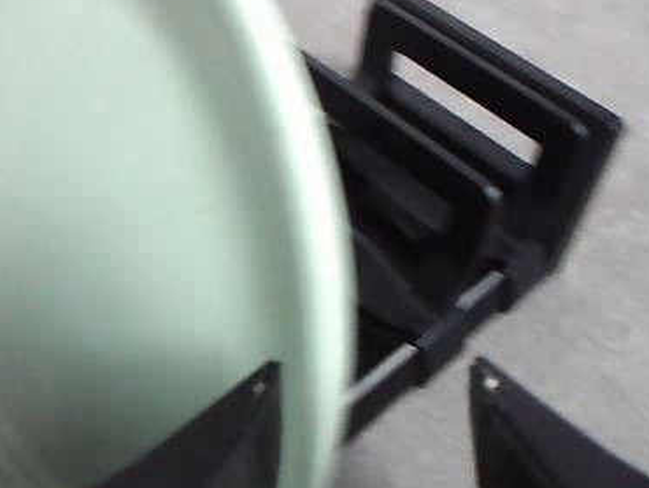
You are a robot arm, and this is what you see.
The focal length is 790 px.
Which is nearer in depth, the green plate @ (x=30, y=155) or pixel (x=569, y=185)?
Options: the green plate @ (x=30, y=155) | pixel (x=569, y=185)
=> the green plate @ (x=30, y=155)
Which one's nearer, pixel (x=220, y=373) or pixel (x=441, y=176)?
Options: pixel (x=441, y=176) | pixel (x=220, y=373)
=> pixel (x=220, y=373)
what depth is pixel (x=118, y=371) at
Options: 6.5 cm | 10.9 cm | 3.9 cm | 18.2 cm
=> 18.2 cm
